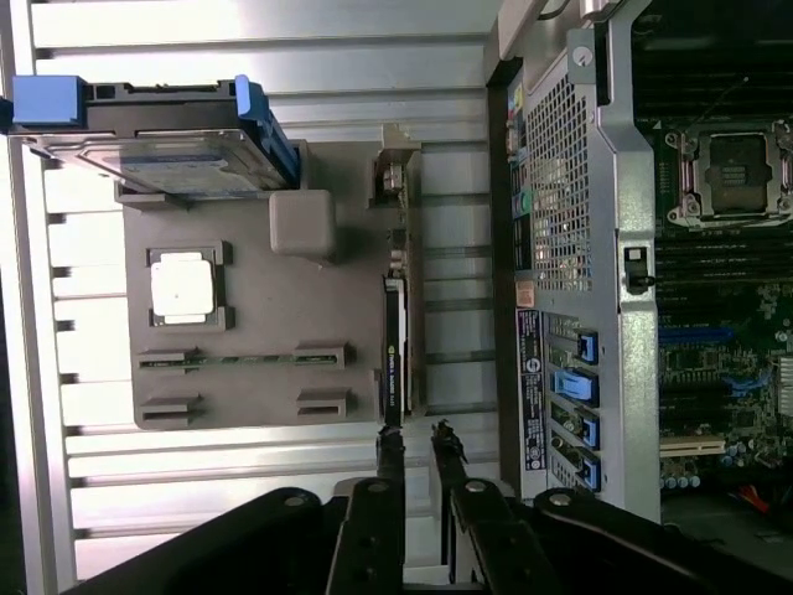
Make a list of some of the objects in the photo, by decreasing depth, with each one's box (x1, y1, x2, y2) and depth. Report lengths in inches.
1. green motherboard: [646, 123, 793, 490], 14.1 in
2. gray plastic block: [138, 395, 201, 429], 13.5 in
3. gray plastic block: [297, 388, 349, 420], 13.5 in
4. green RAM stick: [140, 355, 338, 369], 13.4 in
5. gray plastic block: [292, 342, 348, 369], 13.3 in
6. gray plastic block: [136, 350, 193, 363], 13.1 in
7. gray plastic block: [115, 193, 187, 212], 12.6 in
8. gray plastic block: [269, 190, 337, 262], 8.7 in

